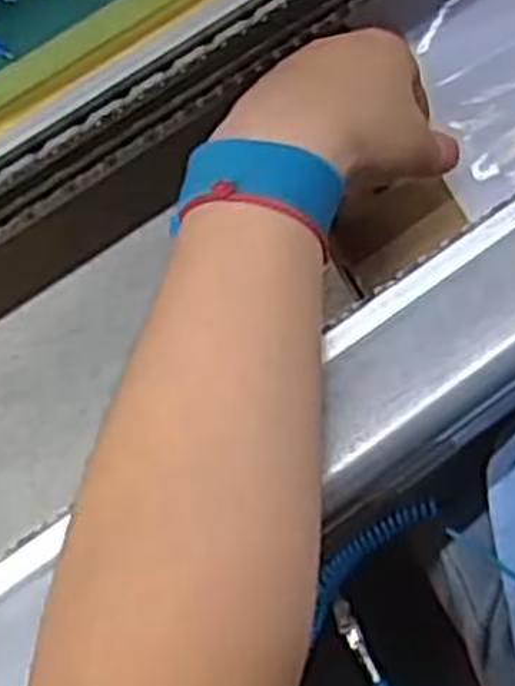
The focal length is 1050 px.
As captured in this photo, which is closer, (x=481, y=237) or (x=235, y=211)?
(x=235, y=211)

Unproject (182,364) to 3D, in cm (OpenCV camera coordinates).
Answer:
(-2.0, 0.5, 29.5)

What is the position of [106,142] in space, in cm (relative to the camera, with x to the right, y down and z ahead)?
(-5.9, -7.9, 41.3)

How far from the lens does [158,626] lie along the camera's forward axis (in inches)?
10.70

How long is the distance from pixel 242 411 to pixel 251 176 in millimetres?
74

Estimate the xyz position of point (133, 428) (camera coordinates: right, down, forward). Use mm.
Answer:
(-33, 23, 295)

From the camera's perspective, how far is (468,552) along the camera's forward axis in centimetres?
47.8

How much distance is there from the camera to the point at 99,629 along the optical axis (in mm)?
277

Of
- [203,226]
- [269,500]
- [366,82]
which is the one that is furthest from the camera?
[366,82]

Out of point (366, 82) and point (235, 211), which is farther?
point (366, 82)

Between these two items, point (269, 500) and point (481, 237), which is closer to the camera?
point (269, 500)

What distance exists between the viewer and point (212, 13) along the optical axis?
39.1 centimetres

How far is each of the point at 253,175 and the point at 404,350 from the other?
74 millimetres

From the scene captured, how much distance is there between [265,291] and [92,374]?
0.194 m

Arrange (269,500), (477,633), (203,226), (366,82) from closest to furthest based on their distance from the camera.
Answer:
(269,500)
(203,226)
(366,82)
(477,633)

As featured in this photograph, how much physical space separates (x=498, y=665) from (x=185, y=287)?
262 millimetres

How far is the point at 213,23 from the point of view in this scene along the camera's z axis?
0.393m

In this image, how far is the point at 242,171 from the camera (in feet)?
1.047

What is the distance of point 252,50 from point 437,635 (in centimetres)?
33.4

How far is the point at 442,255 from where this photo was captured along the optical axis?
351 millimetres

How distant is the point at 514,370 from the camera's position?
0.339m

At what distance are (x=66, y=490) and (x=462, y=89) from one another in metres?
0.252

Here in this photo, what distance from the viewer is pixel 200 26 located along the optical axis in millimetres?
392
